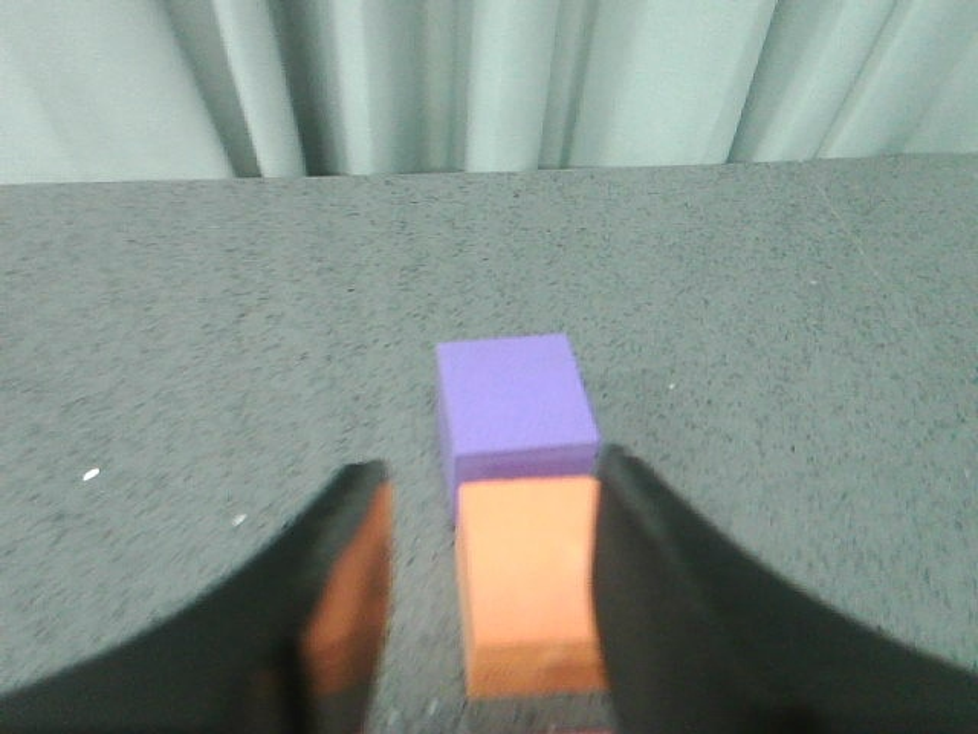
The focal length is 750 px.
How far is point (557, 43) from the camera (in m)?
0.493
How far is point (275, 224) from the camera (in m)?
0.475
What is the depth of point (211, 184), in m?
0.498
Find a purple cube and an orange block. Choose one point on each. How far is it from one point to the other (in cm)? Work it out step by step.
Purple cube: pixel (514, 412), depth ≈ 31.3 cm
Orange block: pixel (524, 531), depth ≈ 27.8 cm
Gap across the image ≈ 4.1 cm
Depth gap = 31.3 - 27.8 = 3.5 cm
Total distance = √(gap across the image² + depth gap²) = √(4.1² + 3.5²) = 5.4 cm
